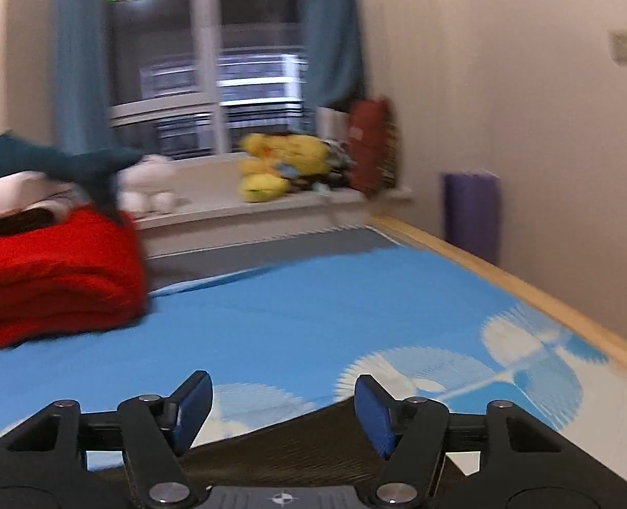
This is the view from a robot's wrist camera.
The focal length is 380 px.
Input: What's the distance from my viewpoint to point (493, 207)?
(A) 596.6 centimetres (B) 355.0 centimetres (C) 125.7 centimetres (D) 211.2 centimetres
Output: (C)
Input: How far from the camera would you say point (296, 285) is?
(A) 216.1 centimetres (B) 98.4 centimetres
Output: (B)
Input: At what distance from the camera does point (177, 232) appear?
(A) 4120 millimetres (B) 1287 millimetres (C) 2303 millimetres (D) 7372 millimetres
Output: (B)
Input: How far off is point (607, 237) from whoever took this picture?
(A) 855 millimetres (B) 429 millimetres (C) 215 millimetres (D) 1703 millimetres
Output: (A)
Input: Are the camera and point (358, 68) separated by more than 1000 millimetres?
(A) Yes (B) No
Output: (A)
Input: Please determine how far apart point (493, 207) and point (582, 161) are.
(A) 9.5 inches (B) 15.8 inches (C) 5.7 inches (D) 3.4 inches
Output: (B)
